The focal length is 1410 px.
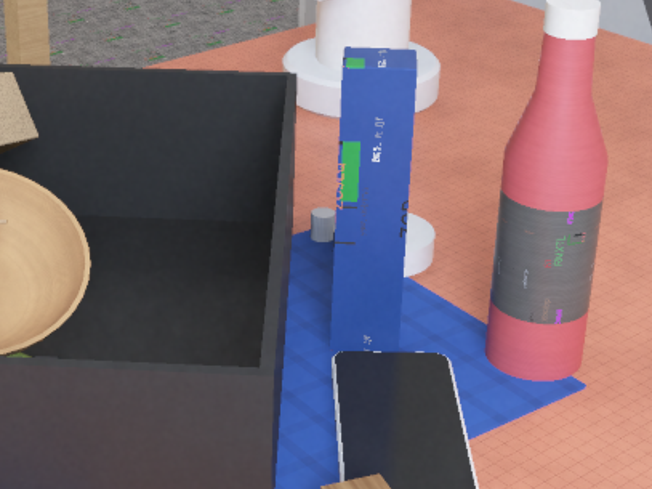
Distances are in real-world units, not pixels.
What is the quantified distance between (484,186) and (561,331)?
0.287 meters

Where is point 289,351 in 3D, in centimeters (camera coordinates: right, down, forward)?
(-2.3, 6.8, 89.4)

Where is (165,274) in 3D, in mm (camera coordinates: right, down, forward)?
(-111, 21, 977)

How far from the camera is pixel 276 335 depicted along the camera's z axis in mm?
684

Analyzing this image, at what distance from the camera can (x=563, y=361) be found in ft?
2.868

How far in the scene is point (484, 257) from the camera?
1.025 m

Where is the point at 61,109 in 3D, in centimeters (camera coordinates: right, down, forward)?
(-19.2, -9.8, 101.5)

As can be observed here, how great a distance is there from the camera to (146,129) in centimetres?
102.1

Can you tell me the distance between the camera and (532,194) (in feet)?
2.704

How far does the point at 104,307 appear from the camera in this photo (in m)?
0.934

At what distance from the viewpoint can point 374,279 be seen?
2.860 ft

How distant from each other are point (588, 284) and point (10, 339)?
0.344 m

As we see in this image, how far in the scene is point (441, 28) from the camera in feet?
4.860

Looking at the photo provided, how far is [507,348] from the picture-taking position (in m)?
0.876
